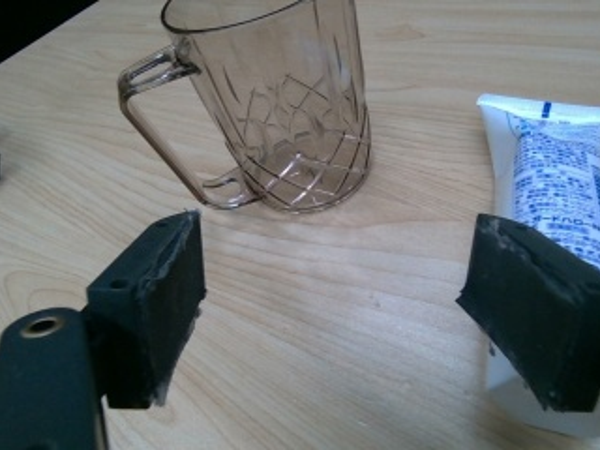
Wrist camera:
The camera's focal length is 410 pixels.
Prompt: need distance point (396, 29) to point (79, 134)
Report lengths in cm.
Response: approximately 26.5 centimeters

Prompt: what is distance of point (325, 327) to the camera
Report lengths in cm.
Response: approximately 16.8 centimeters

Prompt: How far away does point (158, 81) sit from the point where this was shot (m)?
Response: approximately 0.159 meters

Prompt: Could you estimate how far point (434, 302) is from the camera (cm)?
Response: approximately 16.3 centimeters

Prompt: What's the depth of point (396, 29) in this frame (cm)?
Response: approximately 31.1 centimeters

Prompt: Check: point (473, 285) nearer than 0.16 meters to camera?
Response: yes

